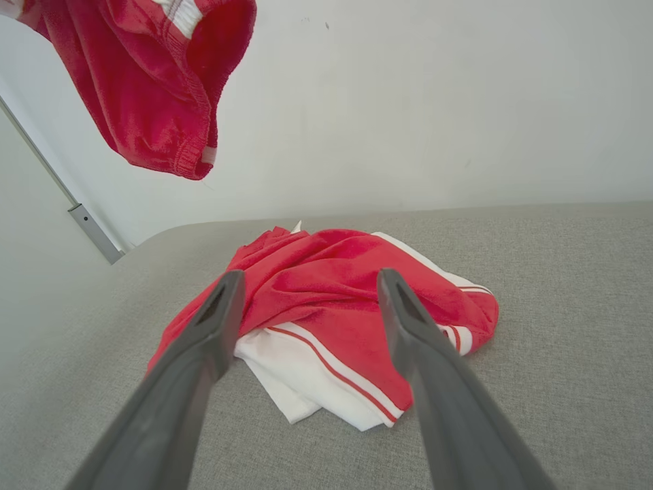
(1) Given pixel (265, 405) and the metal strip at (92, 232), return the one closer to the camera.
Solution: Pixel (265, 405)
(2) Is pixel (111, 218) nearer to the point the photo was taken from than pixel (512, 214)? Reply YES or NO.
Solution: NO
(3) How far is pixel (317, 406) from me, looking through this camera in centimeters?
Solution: 24.3 centimetres
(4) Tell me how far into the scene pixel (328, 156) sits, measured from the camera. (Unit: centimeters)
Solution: 61.1 centimetres
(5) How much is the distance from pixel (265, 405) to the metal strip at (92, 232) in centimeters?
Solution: 100.8 centimetres
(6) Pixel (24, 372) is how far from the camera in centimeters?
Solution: 39.8 centimetres
